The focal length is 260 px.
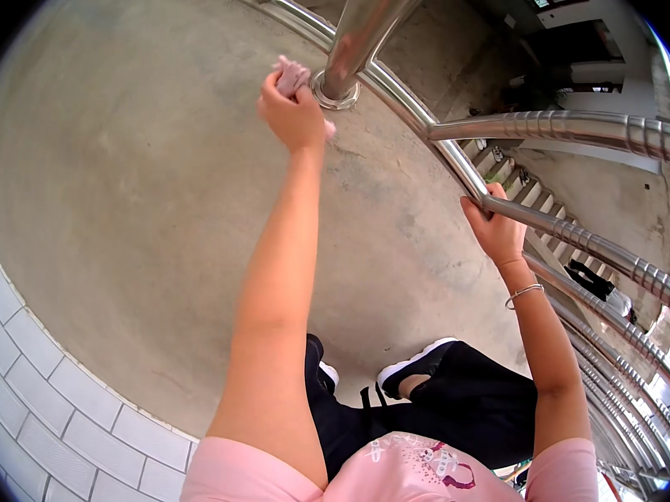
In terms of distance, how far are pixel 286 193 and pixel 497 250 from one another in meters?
0.290

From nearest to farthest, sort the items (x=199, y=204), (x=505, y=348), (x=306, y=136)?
(x=306, y=136), (x=199, y=204), (x=505, y=348)

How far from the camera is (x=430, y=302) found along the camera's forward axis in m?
0.572

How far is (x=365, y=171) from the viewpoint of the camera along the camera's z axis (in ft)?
1.467

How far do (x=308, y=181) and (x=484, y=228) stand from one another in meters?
0.240

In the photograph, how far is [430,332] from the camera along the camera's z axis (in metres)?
0.604

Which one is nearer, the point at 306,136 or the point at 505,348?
the point at 306,136

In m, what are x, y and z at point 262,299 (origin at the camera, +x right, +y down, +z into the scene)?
(-0.068, 0.045, 0.232)

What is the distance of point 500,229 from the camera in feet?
0.997

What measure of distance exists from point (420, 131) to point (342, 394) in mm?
674

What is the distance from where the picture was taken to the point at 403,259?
519mm

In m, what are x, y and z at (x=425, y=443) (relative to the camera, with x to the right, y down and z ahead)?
(0.107, 0.223, 0.226)

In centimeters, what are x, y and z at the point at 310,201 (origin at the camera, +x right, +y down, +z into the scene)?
(-2.7, -5.6, 28.5)

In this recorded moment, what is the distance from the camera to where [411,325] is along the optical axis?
1.912 ft

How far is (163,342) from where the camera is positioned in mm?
504

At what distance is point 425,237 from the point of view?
0.507 metres

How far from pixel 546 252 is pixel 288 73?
3635mm

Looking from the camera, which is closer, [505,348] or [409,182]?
[409,182]

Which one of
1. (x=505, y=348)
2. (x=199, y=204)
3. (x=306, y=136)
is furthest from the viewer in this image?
(x=505, y=348)

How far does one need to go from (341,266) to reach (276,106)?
1.065 feet

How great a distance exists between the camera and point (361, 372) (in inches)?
24.57

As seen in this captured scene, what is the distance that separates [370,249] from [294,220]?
0.268m
